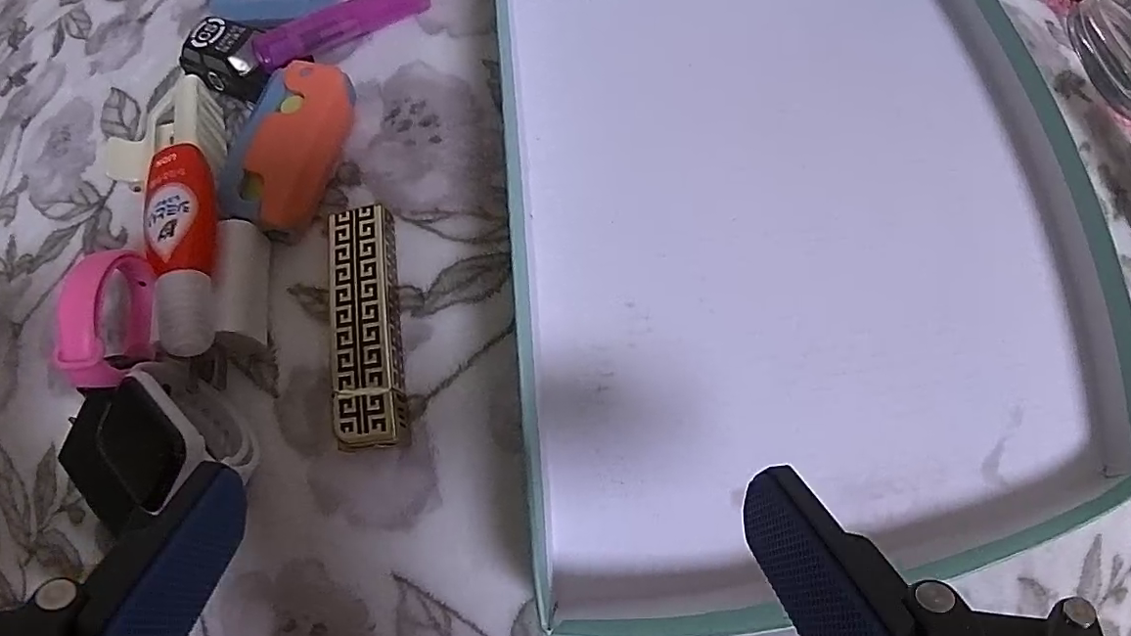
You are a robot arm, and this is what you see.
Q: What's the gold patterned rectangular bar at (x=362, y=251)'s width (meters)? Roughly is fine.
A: 0.02 m
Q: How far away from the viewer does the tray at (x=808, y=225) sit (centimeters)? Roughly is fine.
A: 19 cm
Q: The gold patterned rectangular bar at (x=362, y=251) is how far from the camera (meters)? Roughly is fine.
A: 0.20 m
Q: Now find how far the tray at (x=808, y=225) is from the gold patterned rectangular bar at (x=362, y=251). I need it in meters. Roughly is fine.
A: 0.15 m
